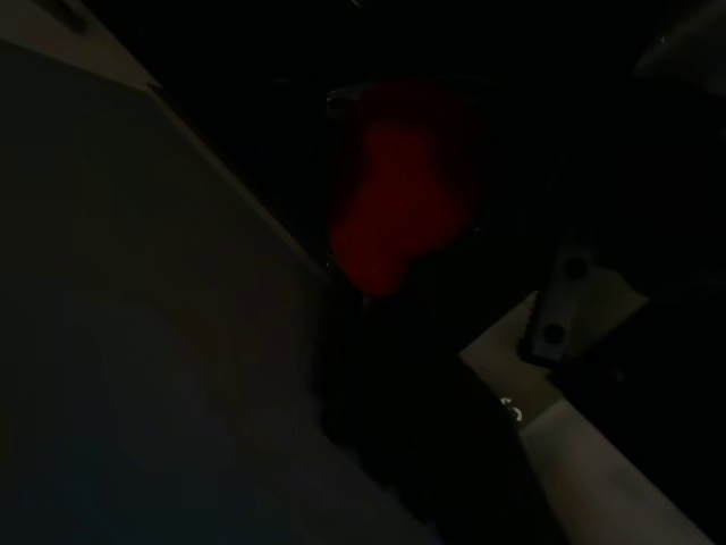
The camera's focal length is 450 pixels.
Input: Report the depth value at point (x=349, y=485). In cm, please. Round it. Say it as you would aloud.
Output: Thirty-seven centimetres.
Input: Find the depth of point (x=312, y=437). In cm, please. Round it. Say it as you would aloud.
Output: Thirty-eight centimetres.
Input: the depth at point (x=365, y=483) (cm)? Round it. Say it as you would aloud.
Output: Thirty-nine centimetres.
